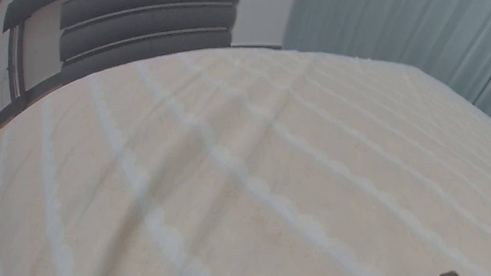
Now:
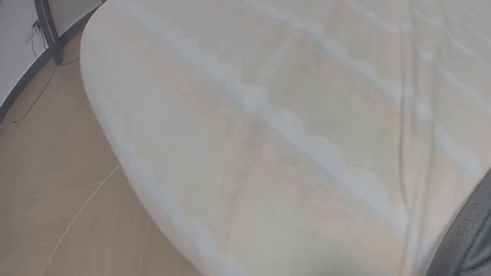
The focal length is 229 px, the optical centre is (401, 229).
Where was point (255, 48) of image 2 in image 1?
out of view
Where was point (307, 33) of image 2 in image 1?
out of view
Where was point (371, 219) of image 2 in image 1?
out of view
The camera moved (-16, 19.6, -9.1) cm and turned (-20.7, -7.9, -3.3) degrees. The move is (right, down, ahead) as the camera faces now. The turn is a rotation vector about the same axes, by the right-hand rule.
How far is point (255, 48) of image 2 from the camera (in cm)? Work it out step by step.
Match in image 1: out of view, so can't triangulate
Depth by eye ≈ 11.3 cm
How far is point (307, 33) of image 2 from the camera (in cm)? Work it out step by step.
Match in image 1: out of view, so can't triangulate
Depth by eye ≈ 13.2 cm
